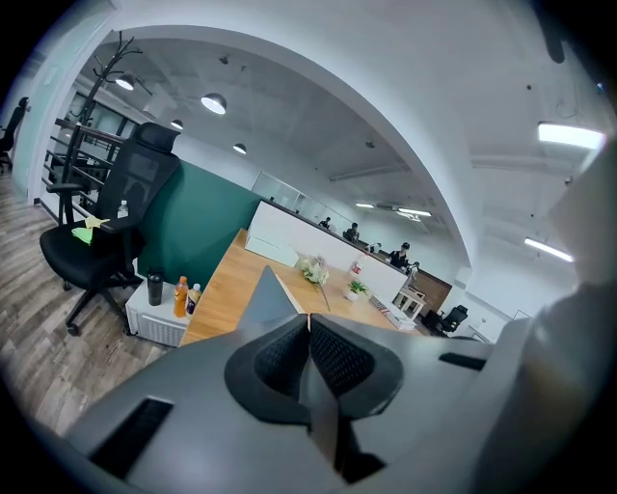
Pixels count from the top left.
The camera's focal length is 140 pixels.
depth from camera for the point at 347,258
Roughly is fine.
1.1 metres
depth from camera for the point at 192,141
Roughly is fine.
3.5 metres
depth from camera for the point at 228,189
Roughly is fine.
0.8 metres
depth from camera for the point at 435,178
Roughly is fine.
1.3 metres
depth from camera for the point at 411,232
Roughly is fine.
5.1 metres
